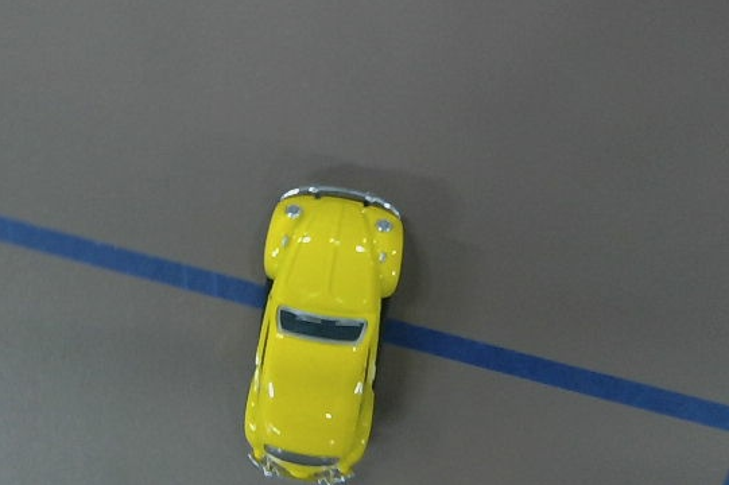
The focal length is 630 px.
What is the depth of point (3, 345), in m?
0.256
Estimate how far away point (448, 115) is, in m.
0.224
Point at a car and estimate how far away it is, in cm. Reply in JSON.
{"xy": [334, 244], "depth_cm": 21.3}
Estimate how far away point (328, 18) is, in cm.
21.9
